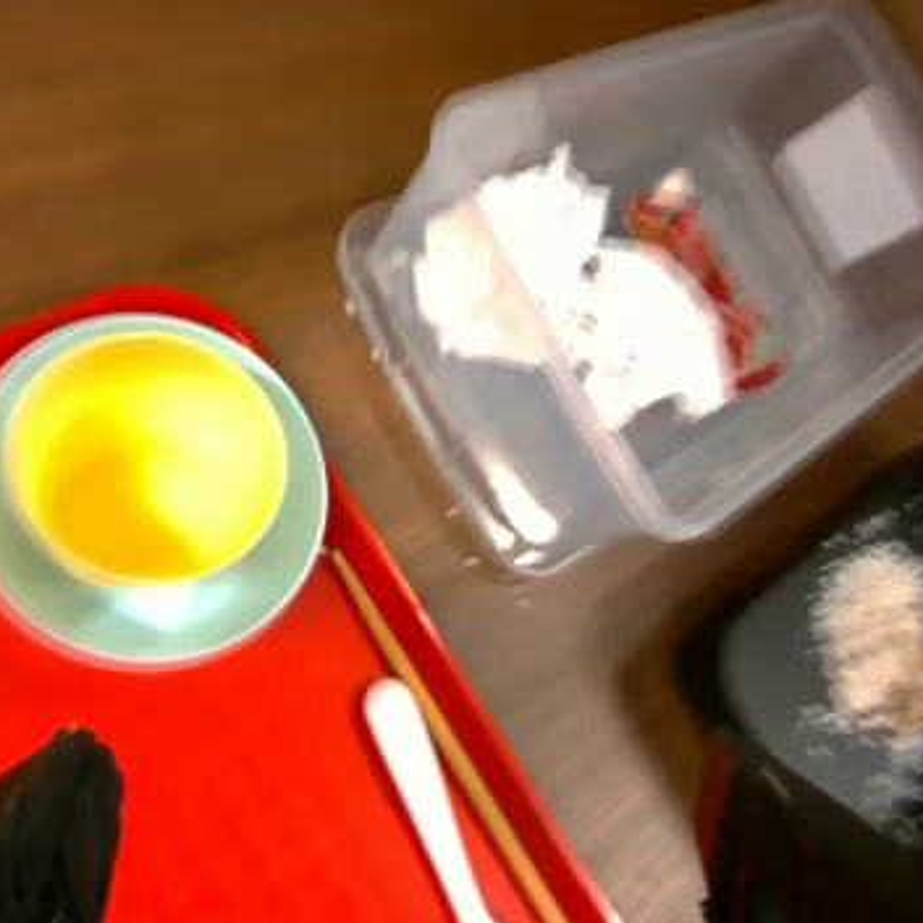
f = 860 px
> You're trying to reach the light-blue plate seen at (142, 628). Move left or right?
left
> Does the TCP fall short of the light-blue plate after 9 cm along its heading? Write 1 for yes and 0 for no.
1
